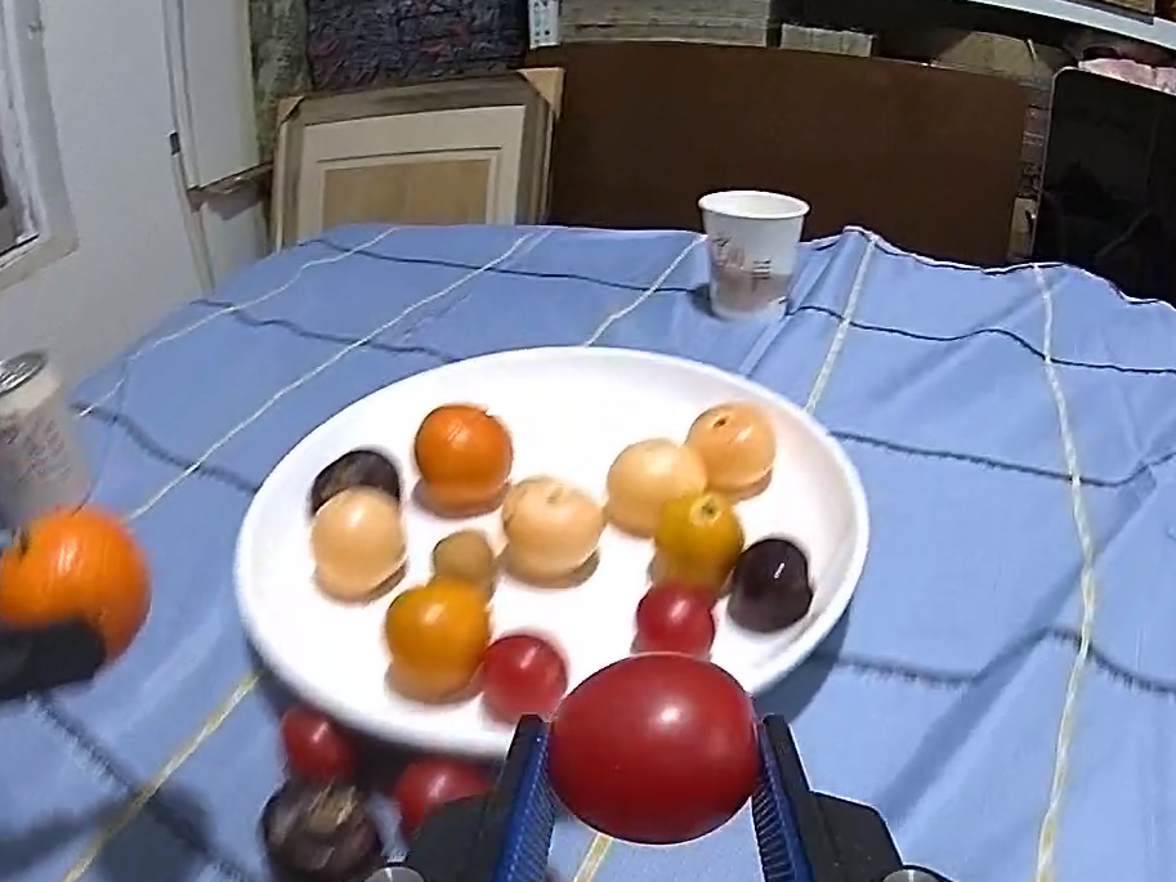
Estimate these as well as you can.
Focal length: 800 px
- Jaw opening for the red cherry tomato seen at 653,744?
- roughly 3.0 centimetres
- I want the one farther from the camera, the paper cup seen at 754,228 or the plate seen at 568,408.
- the paper cup
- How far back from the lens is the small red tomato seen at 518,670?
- roughly 24.7 centimetres
